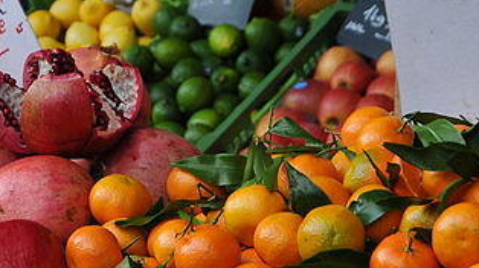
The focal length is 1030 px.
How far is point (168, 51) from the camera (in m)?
3.475
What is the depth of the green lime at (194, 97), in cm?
325.8
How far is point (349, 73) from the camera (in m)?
2.932
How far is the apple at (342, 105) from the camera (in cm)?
279.5
